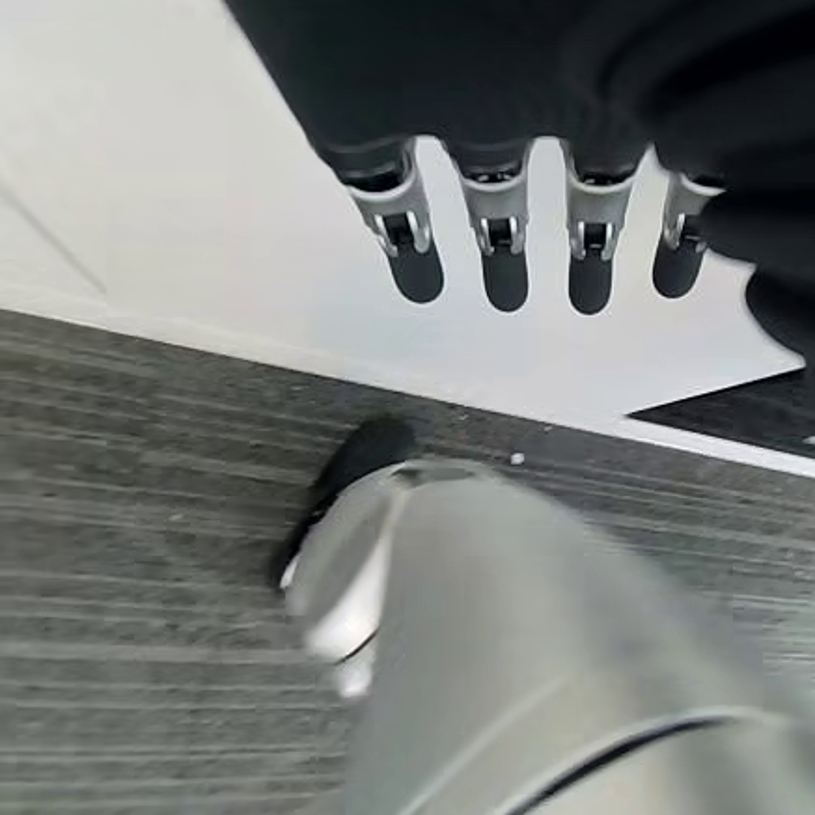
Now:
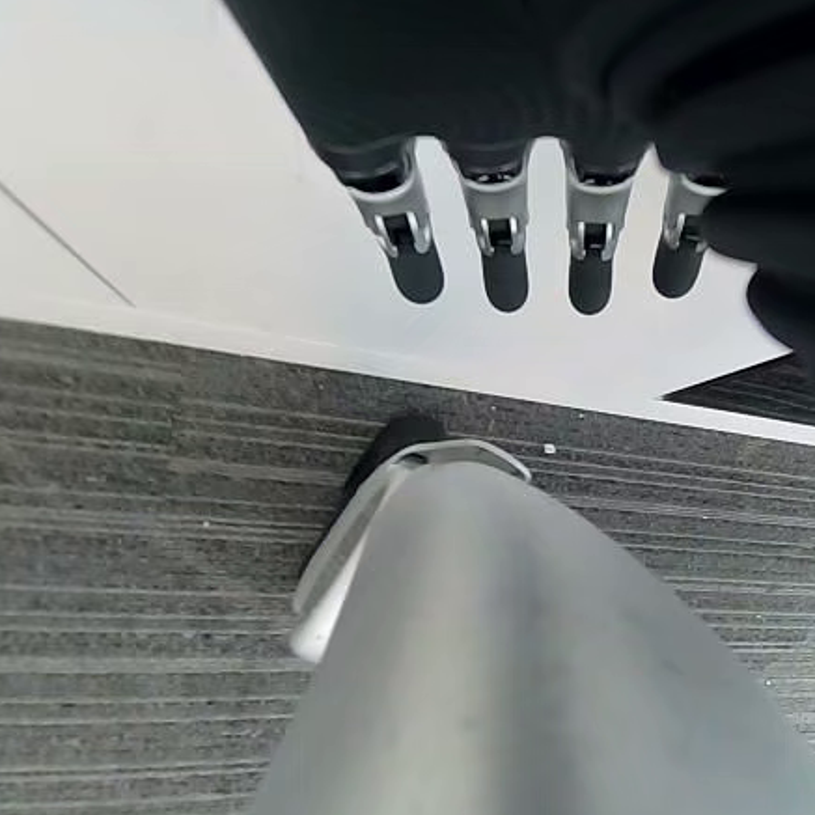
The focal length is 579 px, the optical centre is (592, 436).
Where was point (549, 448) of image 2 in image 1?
[516, 458]
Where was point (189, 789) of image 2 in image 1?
[149, 774]
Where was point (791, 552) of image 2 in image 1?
[741, 566]
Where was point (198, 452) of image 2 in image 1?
[171, 446]
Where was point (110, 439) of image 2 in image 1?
[83, 429]
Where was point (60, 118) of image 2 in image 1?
[74, 153]
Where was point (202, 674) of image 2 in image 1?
[167, 662]
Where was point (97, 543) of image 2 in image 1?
[67, 531]
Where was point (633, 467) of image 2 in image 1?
[593, 479]
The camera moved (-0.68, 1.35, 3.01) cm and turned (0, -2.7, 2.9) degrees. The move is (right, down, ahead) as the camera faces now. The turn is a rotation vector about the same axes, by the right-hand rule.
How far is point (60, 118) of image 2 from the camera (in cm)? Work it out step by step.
In image 1: (74, 153)
Lens distortion: small
Corrected for the turn = (74, 153) rotated by (0, 2.7, -2.9) degrees = (108, 189)
Disparity in y = 189 − 118 = 71 px
Pixels from centre = 189 − 436 = -247 px
Depth = (focal length × move down − pixels from centre × move ahead) / disparity = (579 × 1.35 − (-247) × 3.01) / 71 = (781.65 − (-743.47)) / 71 = 1525.12 / 71 = 21.5 cm
